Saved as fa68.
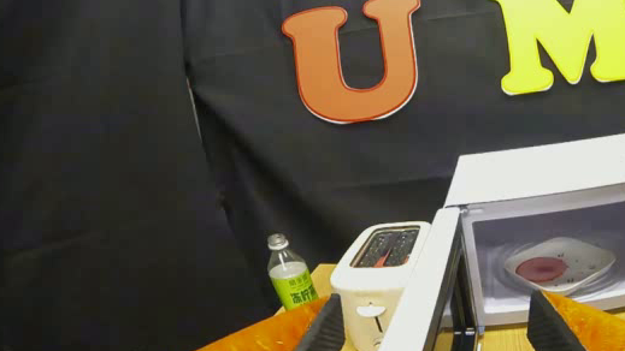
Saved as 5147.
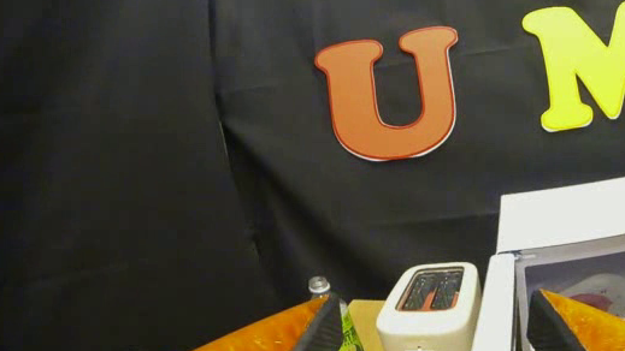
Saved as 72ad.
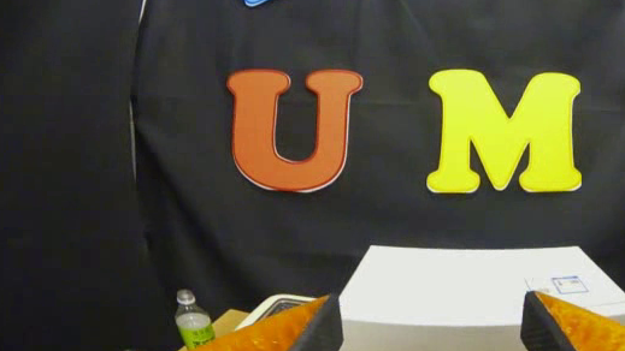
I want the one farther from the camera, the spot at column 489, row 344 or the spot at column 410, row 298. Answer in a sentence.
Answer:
I think the spot at column 410, row 298.
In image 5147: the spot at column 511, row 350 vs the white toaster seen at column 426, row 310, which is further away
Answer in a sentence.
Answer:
That would be the white toaster seen at column 426, row 310.
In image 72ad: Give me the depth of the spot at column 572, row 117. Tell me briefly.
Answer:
Roughly 667 millimetres from the viewpoint.
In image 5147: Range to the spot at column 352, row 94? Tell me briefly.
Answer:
Estimated at 779 millimetres.
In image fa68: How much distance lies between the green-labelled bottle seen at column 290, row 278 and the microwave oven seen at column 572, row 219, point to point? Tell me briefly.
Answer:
approx 475 millimetres
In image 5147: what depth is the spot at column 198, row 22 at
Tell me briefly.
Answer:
Around 802 millimetres.
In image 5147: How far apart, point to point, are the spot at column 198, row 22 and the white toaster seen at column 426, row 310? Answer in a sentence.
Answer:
The distance is about 794 millimetres.
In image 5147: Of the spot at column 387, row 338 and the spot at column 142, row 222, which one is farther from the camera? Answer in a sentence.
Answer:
I'd go with the spot at column 142, row 222.
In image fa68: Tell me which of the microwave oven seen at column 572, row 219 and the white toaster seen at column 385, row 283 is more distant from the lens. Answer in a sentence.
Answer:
The microwave oven is further.
